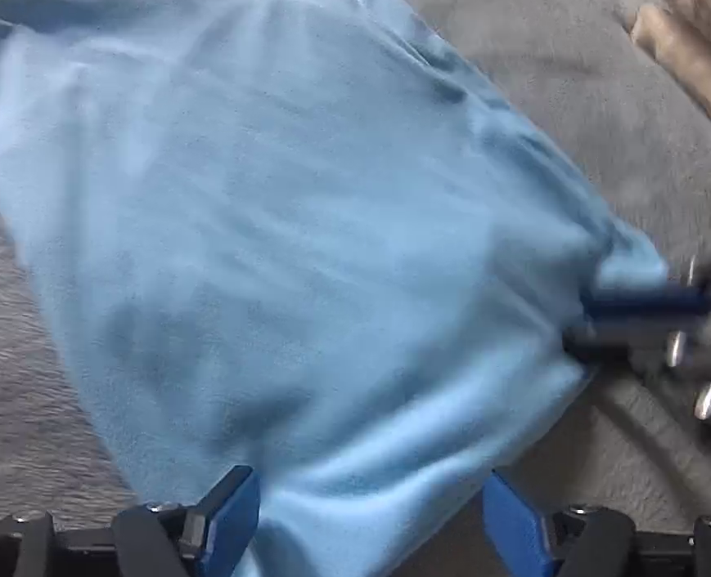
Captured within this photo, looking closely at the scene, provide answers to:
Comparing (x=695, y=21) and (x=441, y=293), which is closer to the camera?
(x=441, y=293)

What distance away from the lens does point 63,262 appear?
0.17 meters

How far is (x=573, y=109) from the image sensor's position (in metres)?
0.32

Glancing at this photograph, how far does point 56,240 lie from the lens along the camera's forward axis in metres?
0.17

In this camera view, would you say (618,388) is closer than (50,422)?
No

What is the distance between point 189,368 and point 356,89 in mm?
140

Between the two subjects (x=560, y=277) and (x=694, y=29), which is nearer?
(x=560, y=277)

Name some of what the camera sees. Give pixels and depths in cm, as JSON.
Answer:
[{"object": "blue garment", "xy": [285, 236], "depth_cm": 20.2}]

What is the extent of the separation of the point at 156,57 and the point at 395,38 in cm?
11.5

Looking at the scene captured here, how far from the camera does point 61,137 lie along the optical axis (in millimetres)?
195

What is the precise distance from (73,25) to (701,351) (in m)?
0.27

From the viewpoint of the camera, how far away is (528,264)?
229mm

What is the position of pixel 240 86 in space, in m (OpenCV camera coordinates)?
(-0.045, -0.081, 0.229)

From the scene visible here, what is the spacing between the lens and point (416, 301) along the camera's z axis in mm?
205

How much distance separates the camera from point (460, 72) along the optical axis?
288 mm

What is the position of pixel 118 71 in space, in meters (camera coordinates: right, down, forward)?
(-0.093, -0.086, 0.215)

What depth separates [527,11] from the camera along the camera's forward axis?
37.1cm

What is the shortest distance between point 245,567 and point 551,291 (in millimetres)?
151
